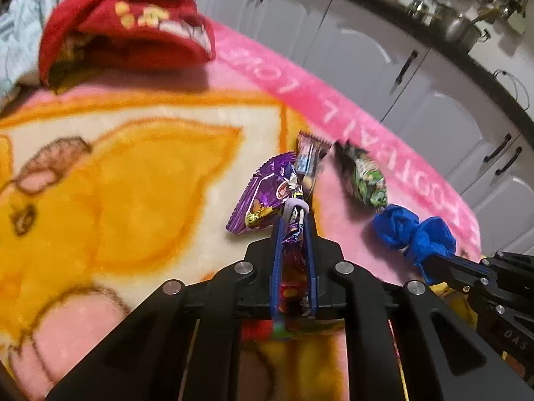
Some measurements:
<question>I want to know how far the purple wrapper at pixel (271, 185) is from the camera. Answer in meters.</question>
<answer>Close to 0.138 meters.</answer>
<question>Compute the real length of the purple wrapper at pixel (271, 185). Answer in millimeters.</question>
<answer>Looks like 63 millimeters.</answer>
